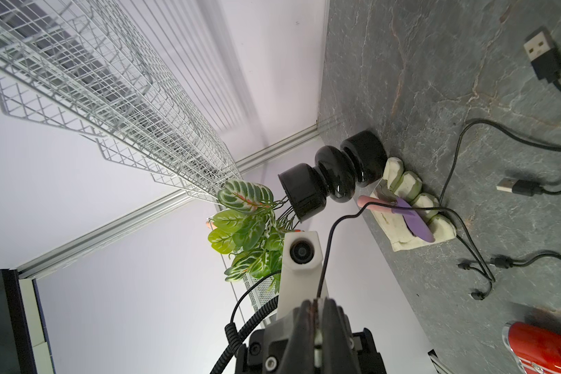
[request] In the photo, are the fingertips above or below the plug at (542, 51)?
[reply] In the photo, the fingertips are below the plug at (542, 51).
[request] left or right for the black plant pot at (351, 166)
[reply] For the black plant pot, it's right.
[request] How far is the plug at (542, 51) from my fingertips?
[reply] The fingertips are 0.203 meters from the plug at (542, 51).
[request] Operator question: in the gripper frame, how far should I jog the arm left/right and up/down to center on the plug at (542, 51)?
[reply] Aligning the claw with the plug at (542, 51) in the gripper's frame takes 0.146 meters right and 0.092 meters up.
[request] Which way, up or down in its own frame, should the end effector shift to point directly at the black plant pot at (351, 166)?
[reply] For pointing at the black plant pot at (351, 166), the required vertical shift in the gripper frame is down.
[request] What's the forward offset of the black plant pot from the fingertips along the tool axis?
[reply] That'd be 0.310 meters.
